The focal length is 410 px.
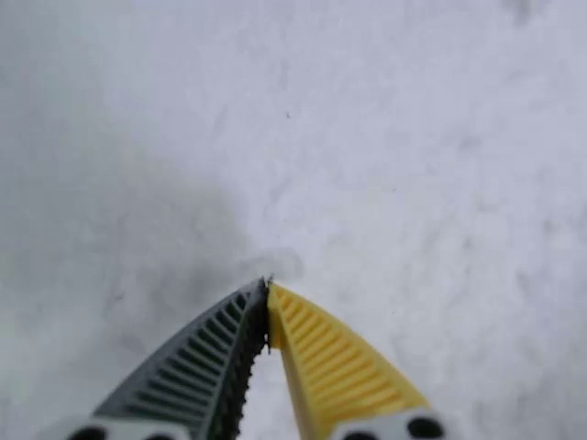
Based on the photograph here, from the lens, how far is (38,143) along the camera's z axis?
134 millimetres

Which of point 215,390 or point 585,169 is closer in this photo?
point 215,390

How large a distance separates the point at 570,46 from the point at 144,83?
0.158 meters

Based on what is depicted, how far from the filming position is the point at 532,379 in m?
0.153

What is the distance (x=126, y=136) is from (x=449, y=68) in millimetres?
117

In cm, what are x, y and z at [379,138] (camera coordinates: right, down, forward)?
(3.1, -2.9, 14.8)

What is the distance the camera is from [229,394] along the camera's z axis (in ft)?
0.284

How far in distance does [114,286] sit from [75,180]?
0.121ft

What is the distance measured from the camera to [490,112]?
0.503 ft

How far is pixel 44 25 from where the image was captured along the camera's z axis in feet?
0.444

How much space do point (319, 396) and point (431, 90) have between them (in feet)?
0.377

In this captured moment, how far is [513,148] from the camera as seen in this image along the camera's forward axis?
0.154 m

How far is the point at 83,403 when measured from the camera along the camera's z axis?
0.135 metres

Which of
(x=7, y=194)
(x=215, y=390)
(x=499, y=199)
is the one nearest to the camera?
(x=215, y=390)

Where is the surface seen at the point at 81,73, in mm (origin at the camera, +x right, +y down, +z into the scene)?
(-70, -48, 137)

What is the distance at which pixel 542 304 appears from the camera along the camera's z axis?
0.154 meters

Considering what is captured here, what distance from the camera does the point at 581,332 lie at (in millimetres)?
156

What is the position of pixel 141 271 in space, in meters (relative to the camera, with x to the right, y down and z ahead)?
(-0.050, 0.017, 0.137)

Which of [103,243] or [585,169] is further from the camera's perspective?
[585,169]

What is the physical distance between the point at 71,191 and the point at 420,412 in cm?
12.1

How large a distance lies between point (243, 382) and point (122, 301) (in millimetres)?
61

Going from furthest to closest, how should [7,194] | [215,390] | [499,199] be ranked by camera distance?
[499,199] → [7,194] → [215,390]

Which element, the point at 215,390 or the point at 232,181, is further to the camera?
the point at 232,181
